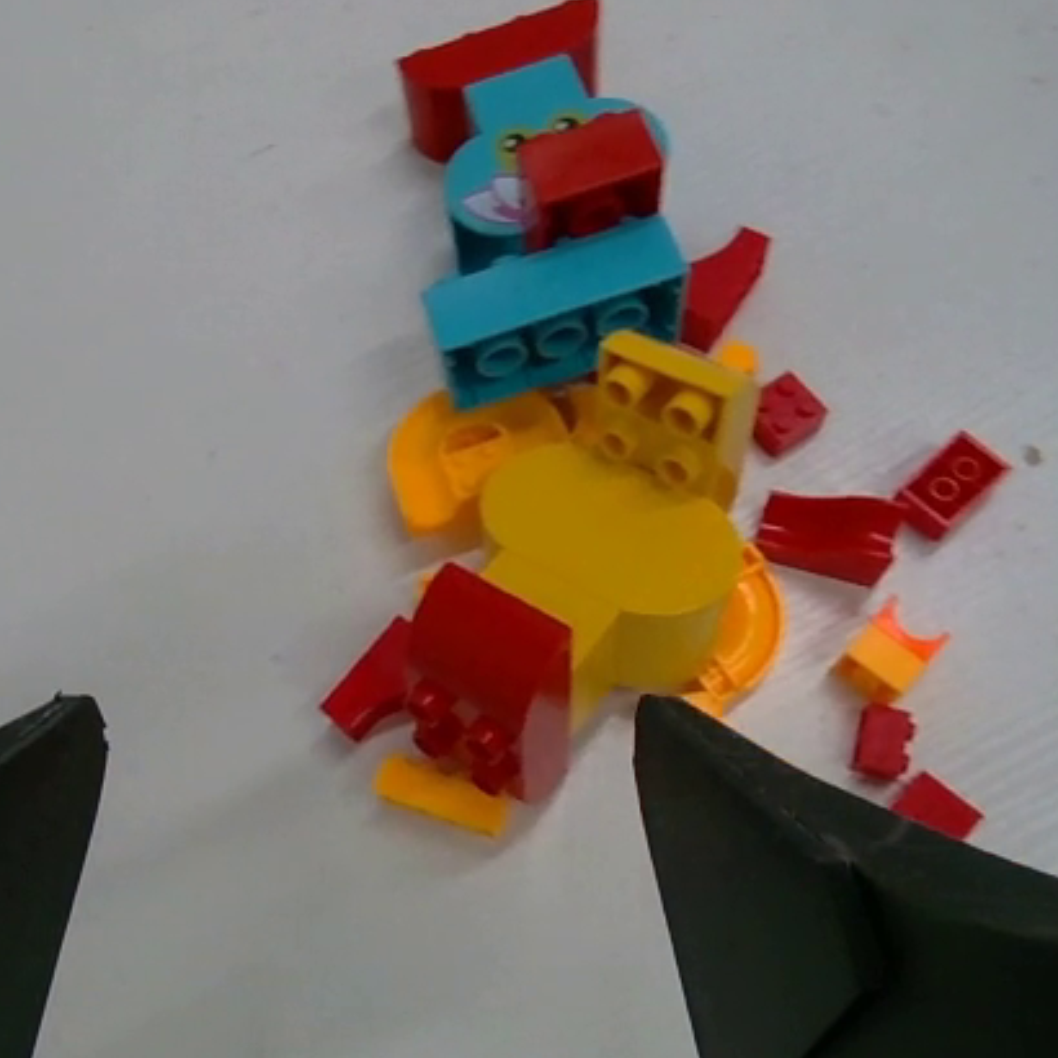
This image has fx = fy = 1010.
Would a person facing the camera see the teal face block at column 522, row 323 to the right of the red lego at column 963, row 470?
Yes.
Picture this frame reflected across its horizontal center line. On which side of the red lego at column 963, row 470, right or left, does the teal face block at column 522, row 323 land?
Left.
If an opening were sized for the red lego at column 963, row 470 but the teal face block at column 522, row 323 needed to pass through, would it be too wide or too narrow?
Too narrow.
